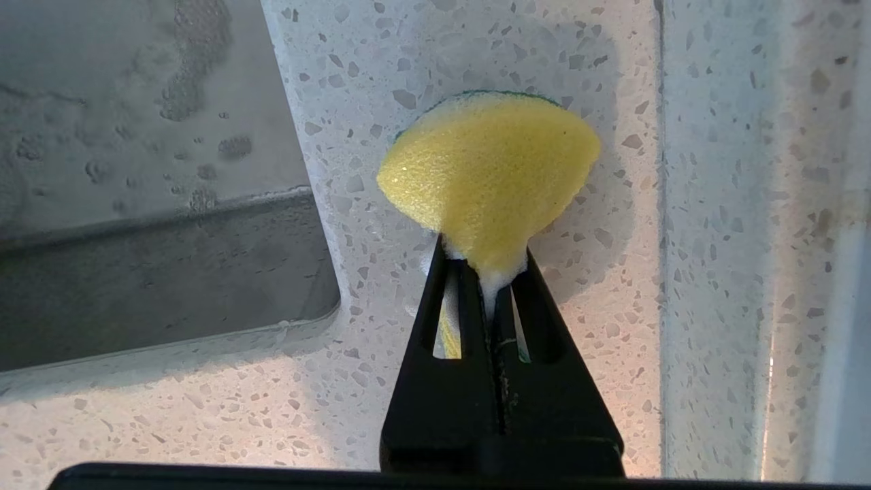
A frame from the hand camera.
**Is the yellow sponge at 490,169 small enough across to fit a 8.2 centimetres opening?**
Yep

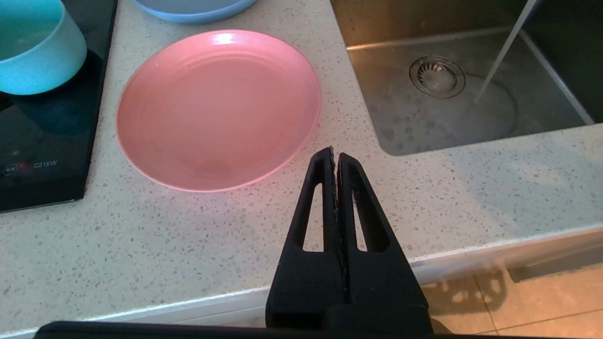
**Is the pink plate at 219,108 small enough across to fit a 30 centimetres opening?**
Yep

